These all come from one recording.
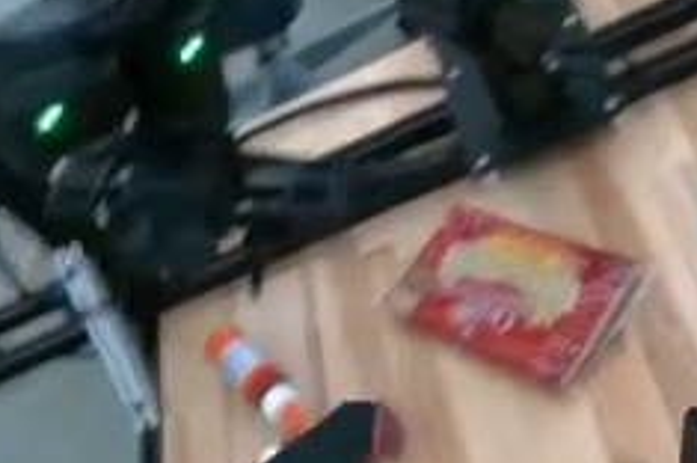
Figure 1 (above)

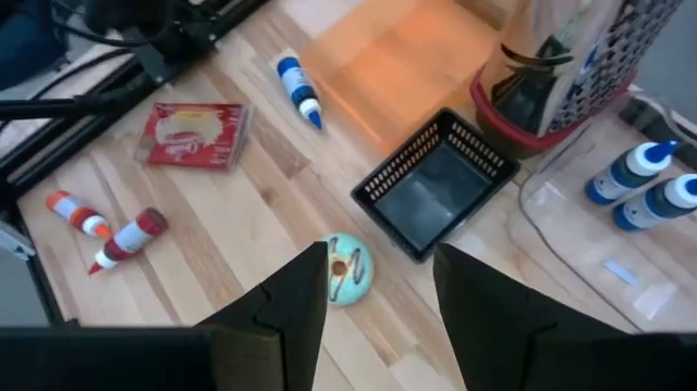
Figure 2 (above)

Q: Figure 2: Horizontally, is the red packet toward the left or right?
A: left
